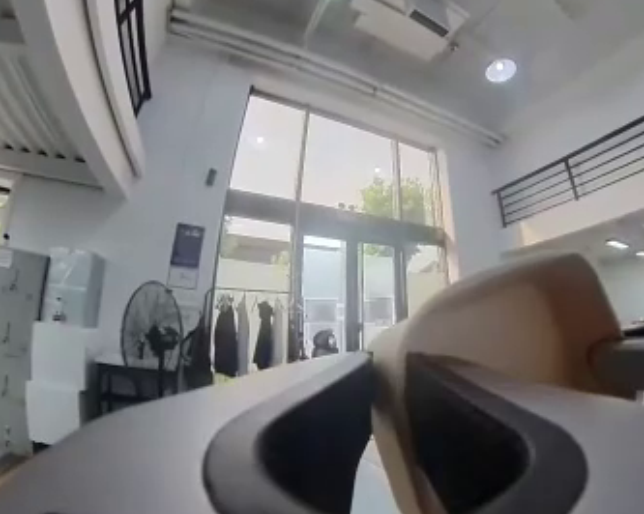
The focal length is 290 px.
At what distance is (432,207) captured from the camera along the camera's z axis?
15.895ft

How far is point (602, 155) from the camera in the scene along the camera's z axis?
2933 millimetres

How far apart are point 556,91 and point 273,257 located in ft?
17.95

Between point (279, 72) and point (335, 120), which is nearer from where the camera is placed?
point (279, 72)

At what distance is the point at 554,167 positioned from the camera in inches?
147.66

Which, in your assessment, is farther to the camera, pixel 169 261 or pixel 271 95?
pixel 271 95

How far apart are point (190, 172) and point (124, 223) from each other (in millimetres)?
881

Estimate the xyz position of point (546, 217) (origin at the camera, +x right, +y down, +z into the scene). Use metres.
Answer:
(3.603, -0.561, 3.820)

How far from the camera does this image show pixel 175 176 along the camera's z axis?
3.09m

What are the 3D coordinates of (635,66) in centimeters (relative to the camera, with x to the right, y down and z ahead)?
(449.5, -271.6, 215.7)

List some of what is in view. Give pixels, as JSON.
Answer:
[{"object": "thin tan wall", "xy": [525, 312]}]

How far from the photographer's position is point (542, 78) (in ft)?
12.05

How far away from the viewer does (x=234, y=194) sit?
11.464ft

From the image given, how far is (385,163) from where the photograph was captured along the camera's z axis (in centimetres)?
460.8

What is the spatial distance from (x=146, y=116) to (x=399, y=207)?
3.74 m

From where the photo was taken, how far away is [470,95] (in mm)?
4861

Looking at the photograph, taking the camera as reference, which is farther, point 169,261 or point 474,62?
point 474,62

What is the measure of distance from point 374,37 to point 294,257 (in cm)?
377.2
